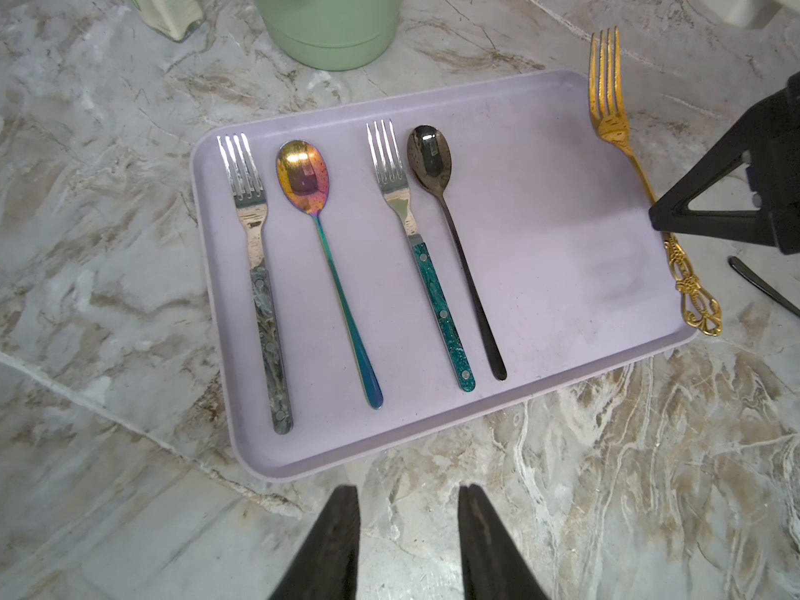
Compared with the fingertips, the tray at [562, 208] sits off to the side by 5.3 in to the right.
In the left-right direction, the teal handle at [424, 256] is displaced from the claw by 0.3 in to the right.
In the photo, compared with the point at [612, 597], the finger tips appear higher.
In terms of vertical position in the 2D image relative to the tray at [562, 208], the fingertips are further down.
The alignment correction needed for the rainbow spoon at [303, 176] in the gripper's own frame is 3.5 in to the left and 2.1 in up.
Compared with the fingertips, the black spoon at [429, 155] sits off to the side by 0.5 in to the right.
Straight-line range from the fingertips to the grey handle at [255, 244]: 9.0 in.
